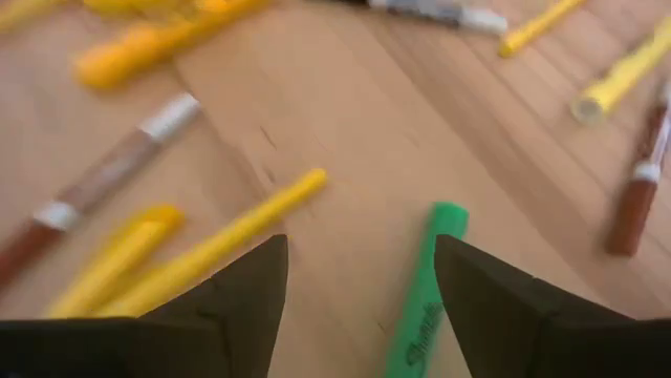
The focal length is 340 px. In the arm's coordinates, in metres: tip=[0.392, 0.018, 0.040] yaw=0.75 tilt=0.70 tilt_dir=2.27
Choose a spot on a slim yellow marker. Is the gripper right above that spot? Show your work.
Slim yellow marker: pixel (225, 244)
Going straight down, the gripper lands at: (349, 269)
Offset right in the image: about -0.058 m
Offset up in the image: about 0.010 m
Image right, in the arm's axes = (cos(yaw), sin(yaw)) = (cos(0.75), sin(0.75)) = (0.732, 0.682)
Image up, in the arm's axes = (-sin(yaw), cos(yaw)) = (-0.682, 0.732)
Move = offset right * image right + offset up * image up = -0.058 * (0.732, 0.682) + 0.010 * (-0.682, 0.732) = (-0.049, -0.032) m
Goal = tip + move = (0.392, 0.018) + (-0.049, -0.032) = (0.343, -0.014) m
Distance to move = sqrt((-0.049)^2 + (-0.032)^2) = 0.059 m
Lined up (within 0.02 m)? 0.059 >= 0.02, so no
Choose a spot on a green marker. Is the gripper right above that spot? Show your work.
Green marker: pixel (425, 290)
Going straight down, the gripper lands at: (349, 269)
Offset right in the image: about 0.034 m
Offset up in the image: about -0.010 m
Image right, in the arm's axes = (cos(yaw), sin(yaw)) = (cos(0.75), sin(0.75)) = (0.732, 0.682)
Image up, in the arm's axes = (-sin(yaw), cos(yaw)) = (-0.682, 0.732)
Move = offset right * image right + offset up * image up = 0.034 * (0.732, 0.682) + (-0.010) * (-0.682, 0.732) = (0.032, 0.016) m
Goal = tip + move = (0.392, 0.018) + (0.032, 0.016) = (0.424, 0.034) m
Distance to move = sqrt(0.032^2 + 0.016^2) = 0.036 m
Lined up (within 0.02 m)? 0.036 >= 0.02, so no
